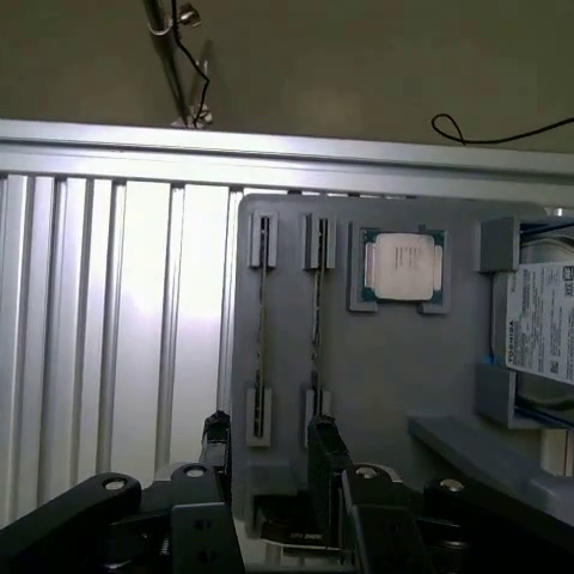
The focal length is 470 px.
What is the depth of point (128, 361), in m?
0.316
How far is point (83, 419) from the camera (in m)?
0.315
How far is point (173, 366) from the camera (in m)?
0.318
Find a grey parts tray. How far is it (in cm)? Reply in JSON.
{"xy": [396, 359], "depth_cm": 30.6}
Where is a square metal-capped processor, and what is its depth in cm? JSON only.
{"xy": [402, 262], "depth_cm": 29.5}
